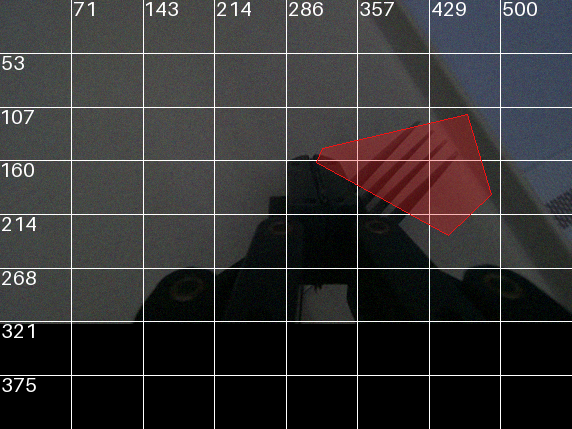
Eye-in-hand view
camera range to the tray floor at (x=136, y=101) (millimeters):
125
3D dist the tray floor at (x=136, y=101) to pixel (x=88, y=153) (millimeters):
28
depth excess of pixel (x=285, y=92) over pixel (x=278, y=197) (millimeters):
40
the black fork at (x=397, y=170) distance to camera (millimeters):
122
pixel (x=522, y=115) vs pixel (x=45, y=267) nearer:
pixel (x=45, y=267)
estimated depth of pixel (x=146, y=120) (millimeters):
123
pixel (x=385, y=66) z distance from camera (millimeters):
136
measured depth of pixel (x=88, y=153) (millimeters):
117
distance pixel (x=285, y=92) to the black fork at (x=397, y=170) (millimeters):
58
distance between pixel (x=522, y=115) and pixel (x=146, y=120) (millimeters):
170
